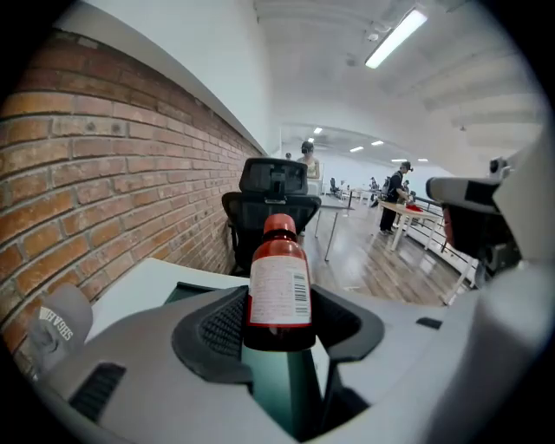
Seen from the camera, the surface at (238,311) lies at a depth of 0.09 meters.
Seen from the camera, the small bottle at (279,278) lies at a depth of 0.10 meters.
Seen from the camera, the surface at (206,189) lies at a depth of 0.79 meters.
Seen from the camera, the surface at (383,249) lies at a depth of 2.09 meters.
